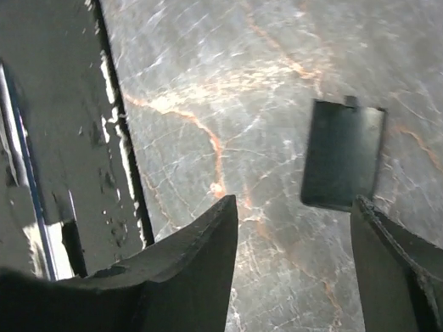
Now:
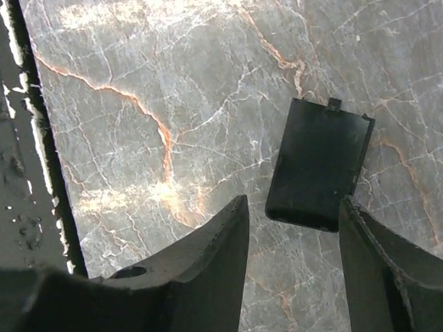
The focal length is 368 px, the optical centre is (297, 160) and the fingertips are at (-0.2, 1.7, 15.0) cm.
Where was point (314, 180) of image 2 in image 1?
[338, 166]
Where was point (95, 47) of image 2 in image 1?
[163, 82]
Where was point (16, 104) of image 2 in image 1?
[110, 131]
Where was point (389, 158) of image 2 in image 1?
[407, 144]
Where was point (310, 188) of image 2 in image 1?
[338, 177]
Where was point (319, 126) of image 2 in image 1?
[339, 122]
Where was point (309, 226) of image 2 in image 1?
[342, 212]
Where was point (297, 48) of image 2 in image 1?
[314, 61]
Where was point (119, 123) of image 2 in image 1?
[181, 137]
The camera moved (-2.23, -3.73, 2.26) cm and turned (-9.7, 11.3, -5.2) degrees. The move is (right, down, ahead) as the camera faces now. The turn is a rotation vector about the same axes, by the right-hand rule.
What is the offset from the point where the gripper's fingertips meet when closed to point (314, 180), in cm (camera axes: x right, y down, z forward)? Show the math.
Same point in image 1: (338, 166)
Lens distortion: small
Without the rotation = (338, 166) rotated by (9.7, -11.3, 5.2) degrees = (267, 104)
Disparity in y = 104 − 180 = -76 px
Pixels from centre = 104 − 160 = -56 px
Depth = (focal length × move down − pixels from centre × move ahead) ÷ disparity = (368 × (-3.73) − (-56) × 2.26) ÷ (-76) = (-1372.64 − (-126.56)) ÷ (-76) = -1246.08 ÷ (-76) = 16.4 cm
Right of the camera = (x − centre x) × depth ÷ focal length = (314 − 297) × 16.4 ÷ 368 = 0.8 cm
Down from the camera = (y − centre y) × depth ÷ focal length = (180 − 160) × 16.4 ÷ 368 = 0.9 cm
Offset = (right, down, depth) − fingertips = (0.8, 0.9, 16.4) − (-0.2, 1.7, 15.0) = (1.0, -0.8, 1.4) cm
Would closing now pinch that exact spot? maybe
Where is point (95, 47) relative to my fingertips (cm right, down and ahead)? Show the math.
Same point in image 1: (163, 82)
Lens distortion: small
Without the rotation = (163, 82) rotated by (9.7, -11.3, 5.2) degrees = (74, -16)
Disparity in y = -16 − 47 = -63 px
Pixels from centre = -16 − 160 = -176 px
Depth = (focal length × move down − pixels from centre × move ahead) ÷ disparity = (368 × (-3.73) − (-176) × 2.26) ÷ (-63) = (-1372.64 − (-397.76)) ÷ (-63) = -974.88 ÷ (-63) = 15.5 cm
Right of the camera ≈ -8.7 cm
Down from the camera ≈ -4.8 cm
Offset = (right, down, depth) − fingertips = (-8.7, -4.8, 15.5) − (-0.2, 1.7, 15.0) = (-8.5, -6.5, 0.5) cm
Would closing now pinch that exact spot? no
